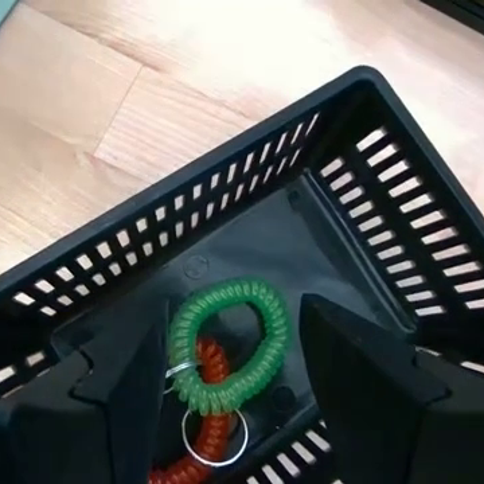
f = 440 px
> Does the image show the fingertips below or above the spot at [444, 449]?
above
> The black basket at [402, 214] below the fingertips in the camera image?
no
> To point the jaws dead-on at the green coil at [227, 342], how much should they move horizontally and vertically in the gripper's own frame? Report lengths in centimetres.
right 0.1 cm, then down 4.3 cm
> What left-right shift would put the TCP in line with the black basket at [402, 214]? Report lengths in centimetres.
right 6.4 cm
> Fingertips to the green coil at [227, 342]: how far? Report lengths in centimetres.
6.7 cm
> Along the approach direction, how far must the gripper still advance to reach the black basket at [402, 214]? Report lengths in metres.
0.057 m
